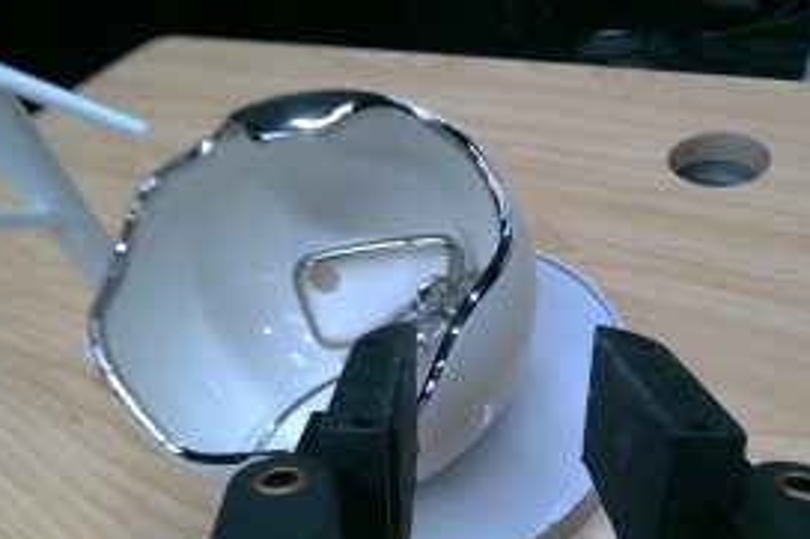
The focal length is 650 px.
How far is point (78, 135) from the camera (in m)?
0.508
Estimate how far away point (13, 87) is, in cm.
22.0
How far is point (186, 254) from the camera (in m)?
0.233
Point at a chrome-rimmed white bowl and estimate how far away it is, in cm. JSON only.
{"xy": [329, 227], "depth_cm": 25.4}
